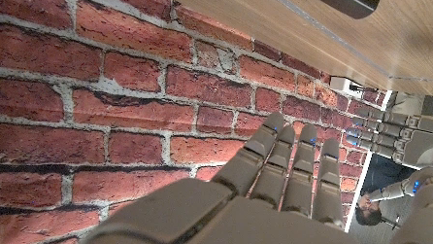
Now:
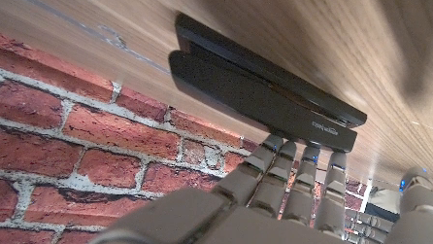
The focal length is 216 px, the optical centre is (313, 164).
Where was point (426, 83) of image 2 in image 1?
out of view
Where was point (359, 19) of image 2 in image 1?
out of view
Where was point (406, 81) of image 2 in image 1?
out of view
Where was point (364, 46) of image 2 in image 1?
out of view
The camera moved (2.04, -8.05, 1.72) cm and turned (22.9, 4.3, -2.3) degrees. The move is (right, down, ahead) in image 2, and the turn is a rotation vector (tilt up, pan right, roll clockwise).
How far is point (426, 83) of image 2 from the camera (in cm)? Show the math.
In image 1: out of view, so can't triangulate
Estimated depth ≈ 8.9 cm
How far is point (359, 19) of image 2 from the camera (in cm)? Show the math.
In image 1: out of view, so can't triangulate
Estimated depth ≈ 7.0 cm
